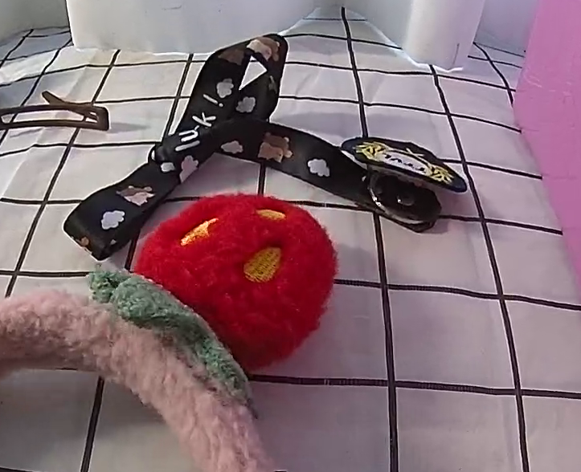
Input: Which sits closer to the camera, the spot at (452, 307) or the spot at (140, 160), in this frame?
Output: The spot at (452, 307)
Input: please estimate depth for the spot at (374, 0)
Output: ~30.3 cm
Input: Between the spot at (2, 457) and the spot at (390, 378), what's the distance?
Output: ~13.0 cm
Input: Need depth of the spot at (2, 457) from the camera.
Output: ~12.8 cm
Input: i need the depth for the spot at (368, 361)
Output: ~15.8 cm
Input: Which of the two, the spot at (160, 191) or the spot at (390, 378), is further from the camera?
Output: The spot at (160, 191)
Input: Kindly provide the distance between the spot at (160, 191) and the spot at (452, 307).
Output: ~12.0 cm
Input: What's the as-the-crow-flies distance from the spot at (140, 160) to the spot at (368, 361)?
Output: ~13.6 cm
